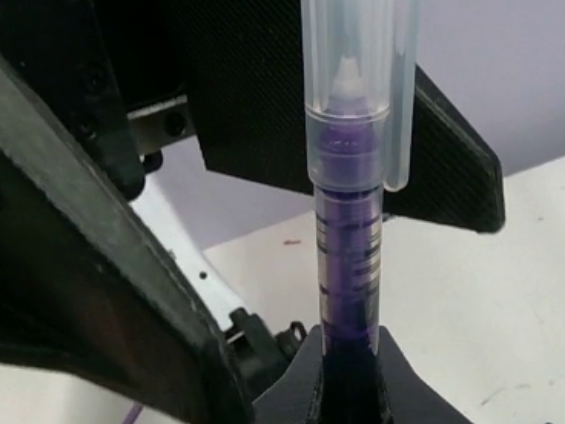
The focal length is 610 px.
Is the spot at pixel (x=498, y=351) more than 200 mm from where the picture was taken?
yes
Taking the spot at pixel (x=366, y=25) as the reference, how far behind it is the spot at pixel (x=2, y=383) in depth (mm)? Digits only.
671
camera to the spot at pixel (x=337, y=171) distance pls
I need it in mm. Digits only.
81
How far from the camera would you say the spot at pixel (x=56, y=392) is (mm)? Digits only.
689
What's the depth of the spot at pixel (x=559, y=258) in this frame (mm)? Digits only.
540
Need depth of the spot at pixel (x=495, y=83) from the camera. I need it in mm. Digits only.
639
